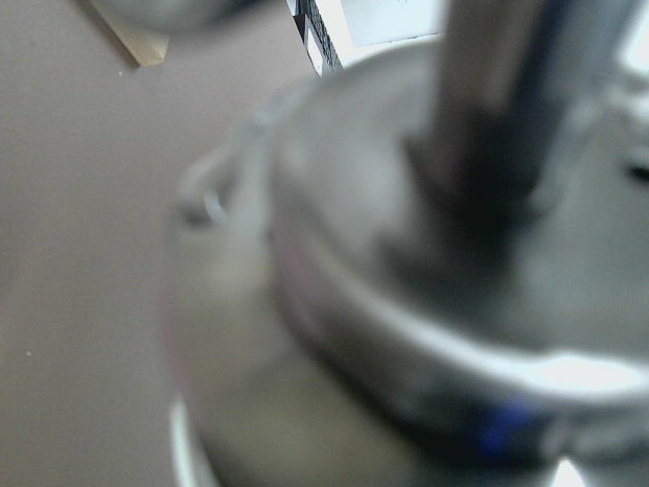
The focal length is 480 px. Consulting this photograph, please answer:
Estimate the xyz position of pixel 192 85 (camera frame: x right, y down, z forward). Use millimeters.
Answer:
(-100, -121, 369)

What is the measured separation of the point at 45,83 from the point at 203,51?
0.574 ft

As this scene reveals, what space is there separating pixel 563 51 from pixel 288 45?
0.45m

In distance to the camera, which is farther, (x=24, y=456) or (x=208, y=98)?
(x=208, y=98)

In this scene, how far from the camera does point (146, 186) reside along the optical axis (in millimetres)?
307

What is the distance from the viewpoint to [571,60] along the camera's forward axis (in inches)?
7.84

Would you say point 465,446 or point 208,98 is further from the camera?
point 208,98

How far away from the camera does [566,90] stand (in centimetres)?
21.0

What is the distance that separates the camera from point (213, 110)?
397 mm

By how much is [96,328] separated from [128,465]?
0.08 meters

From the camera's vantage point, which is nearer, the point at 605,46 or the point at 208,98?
the point at 605,46

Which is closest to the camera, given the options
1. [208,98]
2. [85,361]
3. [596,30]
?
[596,30]

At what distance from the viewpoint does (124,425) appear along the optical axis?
0.897ft

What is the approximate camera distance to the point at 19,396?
21.0 centimetres

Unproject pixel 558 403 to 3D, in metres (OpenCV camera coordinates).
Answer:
(0.087, 0.059, 0.179)

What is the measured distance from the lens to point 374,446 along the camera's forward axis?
16.1cm

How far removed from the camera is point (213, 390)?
0.584ft

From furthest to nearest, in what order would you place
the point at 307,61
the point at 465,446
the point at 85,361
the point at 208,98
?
the point at 307,61 → the point at 208,98 → the point at 85,361 → the point at 465,446

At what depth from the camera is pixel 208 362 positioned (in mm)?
186

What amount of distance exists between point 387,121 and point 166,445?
0.24 m

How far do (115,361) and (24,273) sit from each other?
0.08 meters

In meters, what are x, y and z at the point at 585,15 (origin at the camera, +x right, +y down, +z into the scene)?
(0.103, -0.090, 0.190)
